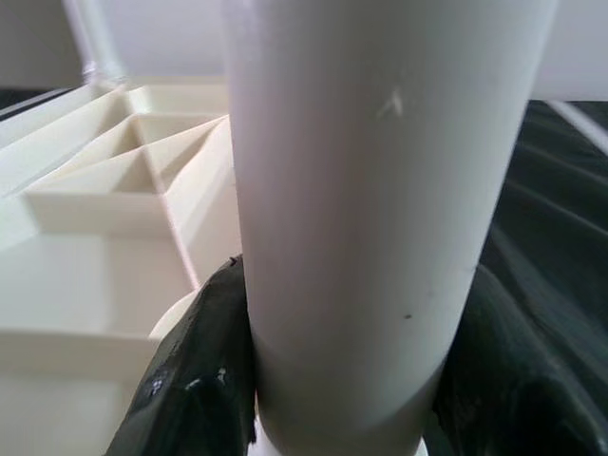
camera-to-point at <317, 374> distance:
61 mm
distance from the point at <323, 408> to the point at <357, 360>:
13 mm
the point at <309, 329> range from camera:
57 mm
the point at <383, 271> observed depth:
52 mm
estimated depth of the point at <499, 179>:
56 mm
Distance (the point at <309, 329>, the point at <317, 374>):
9 mm
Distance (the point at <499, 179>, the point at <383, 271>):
22 mm
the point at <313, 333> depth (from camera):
57 mm
